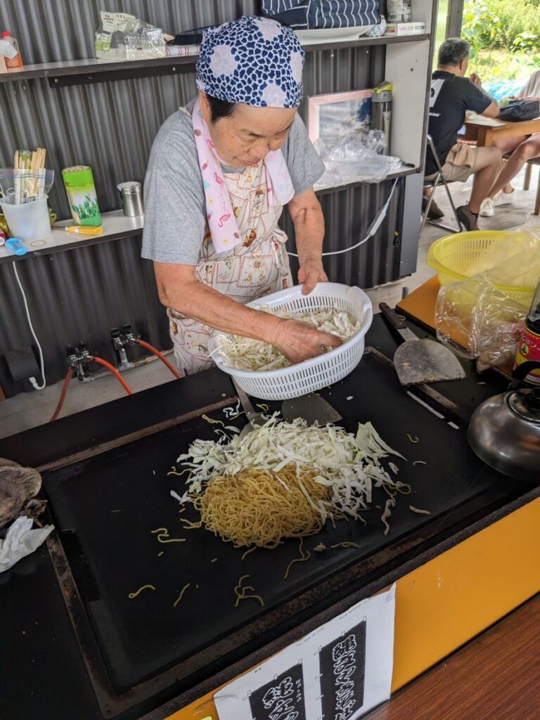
am i right that the shredded cabbage at column 300, row 450 is further from camera than point column 514, row 291
True or false?
false
Length of the straight line joining the white plastic colander at column 315, row 365 and the blue and white cloth at column 251, row 63? No need to be exact. Write numbers in words.
fifty-eight centimetres
Could you work out the distance between the shredded cabbage at column 300, row 450 and point column 330, row 451? No need to be exact. Write numbers in words.
six centimetres
Need depth of point column 330, row 451 from the camera. No need to be exact. Write numbers in words.
one hundred forty-three centimetres
